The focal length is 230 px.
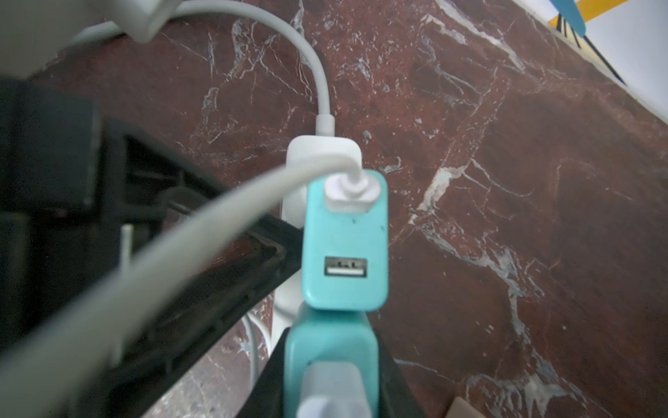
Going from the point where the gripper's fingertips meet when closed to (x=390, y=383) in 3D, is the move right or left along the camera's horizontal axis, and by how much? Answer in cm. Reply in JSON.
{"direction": "right", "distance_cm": 1.7}

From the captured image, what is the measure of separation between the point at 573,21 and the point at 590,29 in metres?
0.015

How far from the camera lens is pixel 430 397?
0.419 ft

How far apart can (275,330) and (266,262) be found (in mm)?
35

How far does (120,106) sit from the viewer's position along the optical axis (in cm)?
15.0

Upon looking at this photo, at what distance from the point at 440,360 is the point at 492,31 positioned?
22.2cm

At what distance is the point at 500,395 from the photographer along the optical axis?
0.428 ft

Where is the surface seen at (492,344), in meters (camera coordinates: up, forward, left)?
(-0.075, 0.135, -0.095)

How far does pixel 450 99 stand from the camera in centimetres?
16.7

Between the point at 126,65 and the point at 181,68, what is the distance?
0.036 m

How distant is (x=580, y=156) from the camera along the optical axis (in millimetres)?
164

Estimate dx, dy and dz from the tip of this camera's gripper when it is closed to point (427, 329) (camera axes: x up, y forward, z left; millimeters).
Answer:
(-15, 40, -57)

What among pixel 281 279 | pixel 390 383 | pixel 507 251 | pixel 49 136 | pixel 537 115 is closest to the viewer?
pixel 49 136

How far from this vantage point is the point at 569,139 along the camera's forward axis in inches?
6.56

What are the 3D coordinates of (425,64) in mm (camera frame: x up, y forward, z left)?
(96, 171, -71)

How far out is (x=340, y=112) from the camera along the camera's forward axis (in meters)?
0.159

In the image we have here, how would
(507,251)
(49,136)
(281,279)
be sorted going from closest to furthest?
(49,136) → (281,279) → (507,251)

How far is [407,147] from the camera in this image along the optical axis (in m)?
0.157

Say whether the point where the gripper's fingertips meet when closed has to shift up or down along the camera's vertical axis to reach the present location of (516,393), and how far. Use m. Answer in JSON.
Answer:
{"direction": "down", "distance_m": 0.047}

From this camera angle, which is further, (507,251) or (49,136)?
(507,251)

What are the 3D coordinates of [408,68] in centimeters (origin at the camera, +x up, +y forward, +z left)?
(9.3, 17.0, -5.9)

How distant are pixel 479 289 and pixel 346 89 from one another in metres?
0.147

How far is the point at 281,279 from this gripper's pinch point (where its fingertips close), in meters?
0.030

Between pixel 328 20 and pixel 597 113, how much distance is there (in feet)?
0.686

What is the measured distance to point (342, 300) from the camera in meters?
0.066

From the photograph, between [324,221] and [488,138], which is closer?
[324,221]

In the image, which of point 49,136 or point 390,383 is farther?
point 390,383
